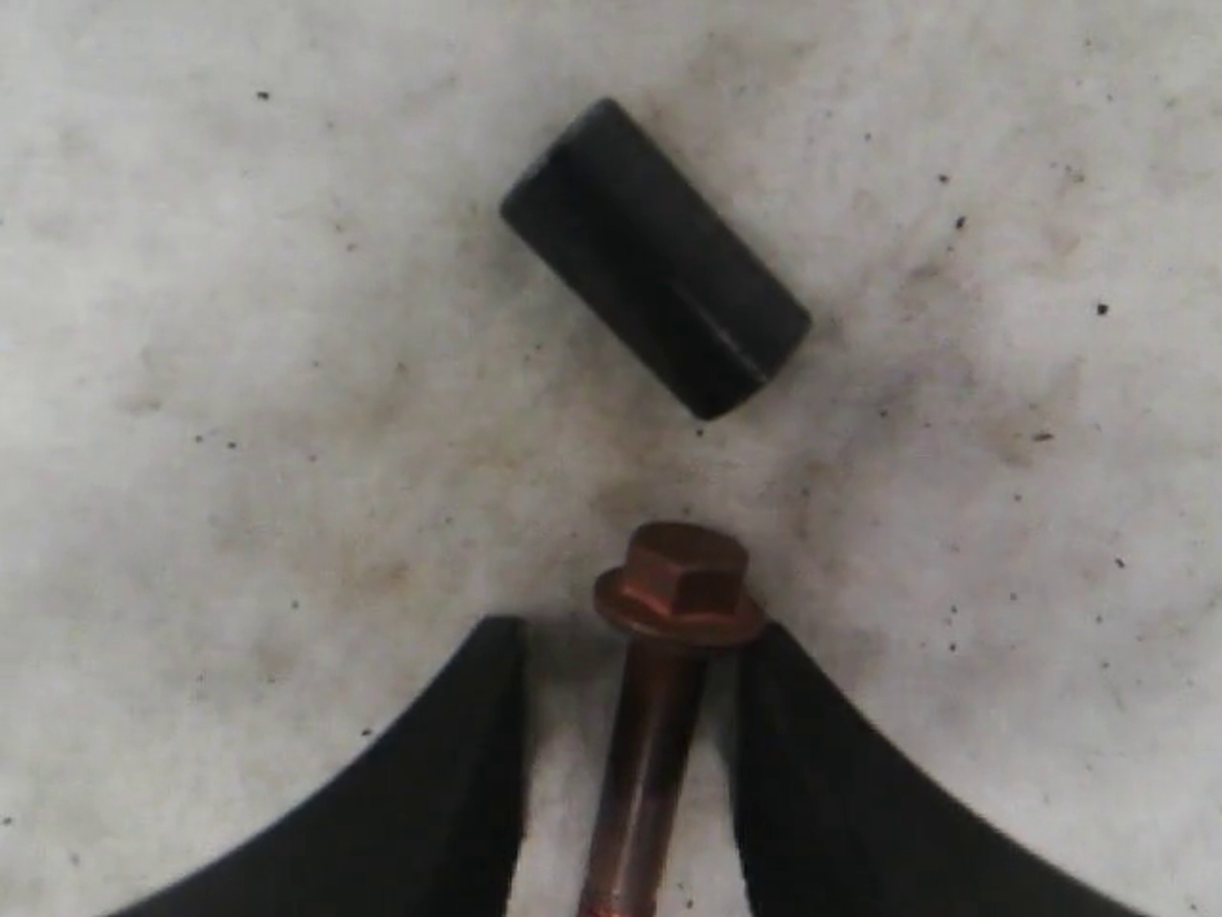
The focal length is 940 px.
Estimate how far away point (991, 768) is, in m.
0.128
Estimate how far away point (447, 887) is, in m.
0.068
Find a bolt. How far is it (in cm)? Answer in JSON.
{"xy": [676, 593], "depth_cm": 10.4}
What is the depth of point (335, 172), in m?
0.108
